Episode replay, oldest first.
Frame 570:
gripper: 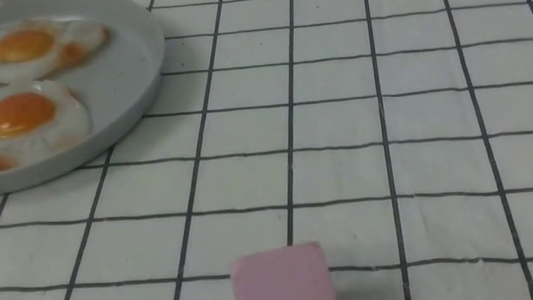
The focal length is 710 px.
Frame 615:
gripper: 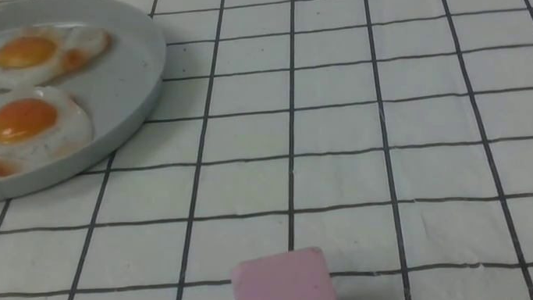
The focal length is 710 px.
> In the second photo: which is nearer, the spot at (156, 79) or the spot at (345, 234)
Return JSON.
{"result": "spot at (345, 234)"}
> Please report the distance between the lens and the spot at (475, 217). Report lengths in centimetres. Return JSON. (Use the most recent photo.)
{"result_cm": 30.9}
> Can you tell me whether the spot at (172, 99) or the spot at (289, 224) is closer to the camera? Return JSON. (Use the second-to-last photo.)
{"result": "spot at (289, 224)"}
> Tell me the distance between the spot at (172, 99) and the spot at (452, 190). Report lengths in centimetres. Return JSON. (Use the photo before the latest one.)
{"result_cm": 16.8}
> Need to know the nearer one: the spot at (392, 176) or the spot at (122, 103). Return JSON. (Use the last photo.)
{"result": "spot at (392, 176)"}
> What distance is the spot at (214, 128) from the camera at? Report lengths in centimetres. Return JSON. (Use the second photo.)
{"result_cm": 38.3}
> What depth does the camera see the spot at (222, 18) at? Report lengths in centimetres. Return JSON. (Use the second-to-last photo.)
{"result_cm": 46.4}
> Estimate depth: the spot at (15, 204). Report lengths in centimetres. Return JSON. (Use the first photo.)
{"result_cm": 35.1}
